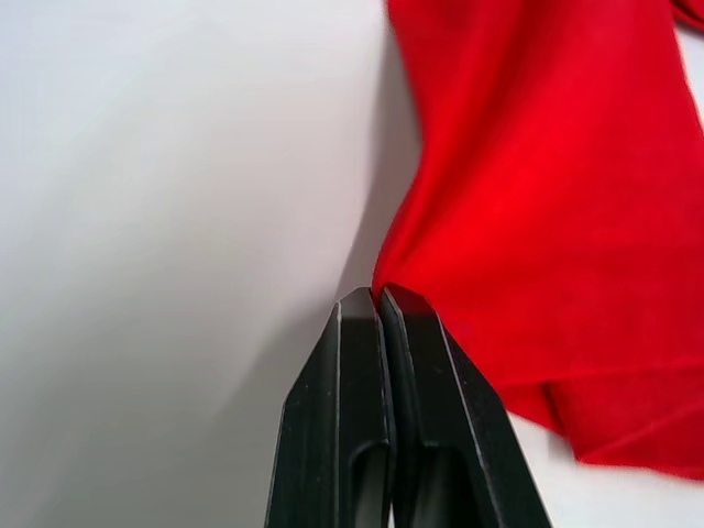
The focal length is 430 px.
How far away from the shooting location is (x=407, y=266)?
9.5 cm

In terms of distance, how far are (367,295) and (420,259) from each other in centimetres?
1.9

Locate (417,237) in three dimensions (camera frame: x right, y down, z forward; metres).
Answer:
(0.015, -0.006, 0.098)

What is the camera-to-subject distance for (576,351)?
10.7 centimetres

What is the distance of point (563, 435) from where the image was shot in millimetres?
108

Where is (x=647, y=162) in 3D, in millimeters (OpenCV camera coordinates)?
(94, -32, 136)

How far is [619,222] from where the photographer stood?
12.4 centimetres

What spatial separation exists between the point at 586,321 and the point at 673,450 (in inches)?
1.47

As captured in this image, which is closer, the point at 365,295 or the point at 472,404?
the point at 472,404

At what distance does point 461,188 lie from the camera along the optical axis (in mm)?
105

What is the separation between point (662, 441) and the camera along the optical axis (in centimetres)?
10.6

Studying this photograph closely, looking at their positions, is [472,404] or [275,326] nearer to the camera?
[472,404]

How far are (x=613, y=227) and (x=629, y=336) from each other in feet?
0.10

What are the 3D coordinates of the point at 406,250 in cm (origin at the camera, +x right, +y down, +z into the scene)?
(1.2, -0.2, 9.6)

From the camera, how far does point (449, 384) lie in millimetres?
63

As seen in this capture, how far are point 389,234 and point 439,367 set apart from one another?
0.04 m

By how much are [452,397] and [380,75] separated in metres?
0.10

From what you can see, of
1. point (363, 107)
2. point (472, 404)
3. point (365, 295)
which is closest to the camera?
point (472, 404)

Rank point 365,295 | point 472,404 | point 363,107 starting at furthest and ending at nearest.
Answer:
1. point 363,107
2. point 365,295
3. point 472,404

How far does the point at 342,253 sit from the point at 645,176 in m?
0.10

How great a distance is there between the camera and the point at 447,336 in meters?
0.07

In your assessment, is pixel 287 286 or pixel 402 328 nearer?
pixel 402 328

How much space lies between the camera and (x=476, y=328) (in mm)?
102
